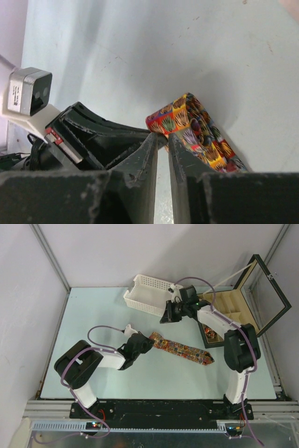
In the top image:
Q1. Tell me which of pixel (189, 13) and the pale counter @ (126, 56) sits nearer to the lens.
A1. pixel (189, 13)

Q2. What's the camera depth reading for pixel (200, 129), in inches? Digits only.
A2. 9.3

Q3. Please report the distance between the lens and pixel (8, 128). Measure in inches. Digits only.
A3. 29.8

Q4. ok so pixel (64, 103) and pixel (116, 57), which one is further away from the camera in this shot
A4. pixel (64, 103)

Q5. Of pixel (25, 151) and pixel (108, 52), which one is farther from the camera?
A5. pixel (25, 151)

